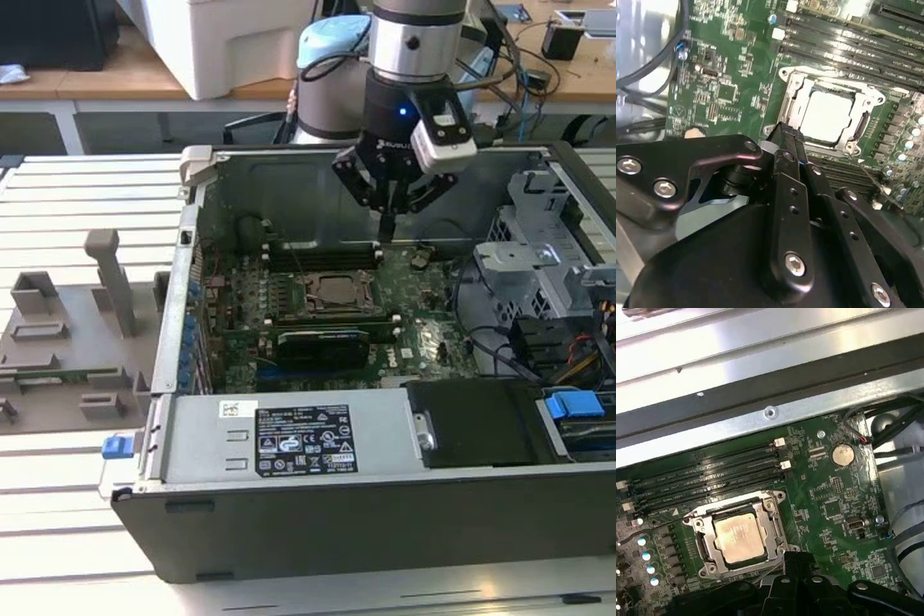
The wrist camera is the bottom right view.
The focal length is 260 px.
Depth of point column 856, row 351 from the viewer? (Unit: inches) I'd estimate 3.5 in.
Need to know the nearer one: point column 805, row 318 or point column 797, row 378. Point column 797, row 378 is in front.
At what distance from the camera does point column 835, row 512 appear? (Unit: inches) That's 9.7 in.
How far would I have to move to get from point column 805, row 318 to point column 856, row 351 in a straight line? (Unit: inches) Around 7.8 in.
From where this photo was taken, how far away is the single socket located at column 770, row 523? (Unit: inches) It's about 9.6 in away.
camera to point column 881, row 336 distance pls
(Unit: inches) Roughly 10.0 in from the viewpoint.
Checking: how far is point column 757, row 587 from my camera right now? (Unit: inches) About 4.3 in.
depth from camera for point column 701, row 601
(Unit: inches) Around 3.9 in.
